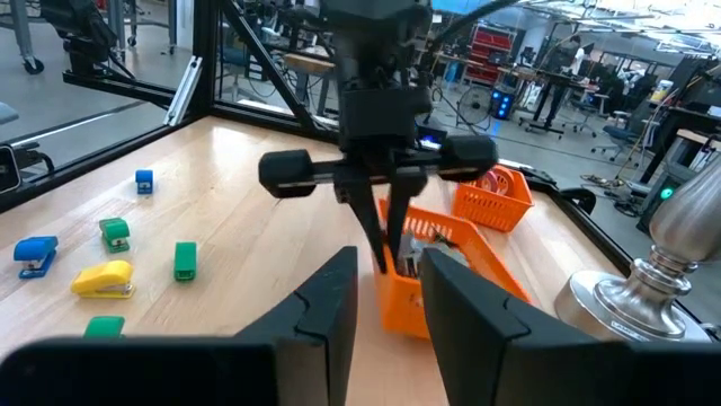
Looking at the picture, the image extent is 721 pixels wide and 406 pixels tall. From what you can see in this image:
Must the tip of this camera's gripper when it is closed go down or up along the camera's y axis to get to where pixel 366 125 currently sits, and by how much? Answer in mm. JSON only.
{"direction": "up", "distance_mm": 71}

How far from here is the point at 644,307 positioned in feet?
1.127

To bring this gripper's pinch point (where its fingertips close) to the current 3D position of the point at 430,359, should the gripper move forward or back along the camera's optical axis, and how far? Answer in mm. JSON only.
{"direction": "forward", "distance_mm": 184}

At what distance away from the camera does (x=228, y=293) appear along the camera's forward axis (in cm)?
31.1

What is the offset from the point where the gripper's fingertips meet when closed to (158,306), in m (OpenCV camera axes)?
(-0.167, 0.062, 0.174)

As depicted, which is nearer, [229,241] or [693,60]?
[229,241]

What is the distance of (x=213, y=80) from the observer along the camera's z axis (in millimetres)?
708

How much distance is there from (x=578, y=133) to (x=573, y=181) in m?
1.141

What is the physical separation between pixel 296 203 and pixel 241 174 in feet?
0.343

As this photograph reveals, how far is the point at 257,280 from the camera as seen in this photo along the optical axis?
1.097 ft

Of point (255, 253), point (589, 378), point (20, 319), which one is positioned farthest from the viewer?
point (255, 253)

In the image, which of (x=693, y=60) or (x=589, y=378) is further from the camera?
(x=693, y=60)

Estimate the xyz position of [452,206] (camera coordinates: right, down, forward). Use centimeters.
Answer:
(14.1, 0.6, 54.8)

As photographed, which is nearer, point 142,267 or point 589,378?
point 589,378

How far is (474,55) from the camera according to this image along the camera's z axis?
13.114 ft

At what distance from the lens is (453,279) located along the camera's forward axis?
0.081 metres

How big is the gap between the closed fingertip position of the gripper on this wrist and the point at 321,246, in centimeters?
30.2

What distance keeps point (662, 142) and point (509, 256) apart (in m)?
4.059

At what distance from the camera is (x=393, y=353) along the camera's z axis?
0.291m

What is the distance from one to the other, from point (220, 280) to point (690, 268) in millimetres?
425

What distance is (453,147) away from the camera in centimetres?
29.0

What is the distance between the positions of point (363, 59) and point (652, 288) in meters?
0.341

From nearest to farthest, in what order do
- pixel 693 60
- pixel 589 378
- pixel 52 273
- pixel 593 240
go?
1. pixel 589 378
2. pixel 52 273
3. pixel 593 240
4. pixel 693 60

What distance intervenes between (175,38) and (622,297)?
400.6 cm

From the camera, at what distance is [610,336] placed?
33.8 centimetres

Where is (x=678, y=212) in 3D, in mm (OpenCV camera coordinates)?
(282, 9, 318)

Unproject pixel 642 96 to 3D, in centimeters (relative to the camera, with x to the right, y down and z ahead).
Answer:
(288.7, -107.8, 366.1)
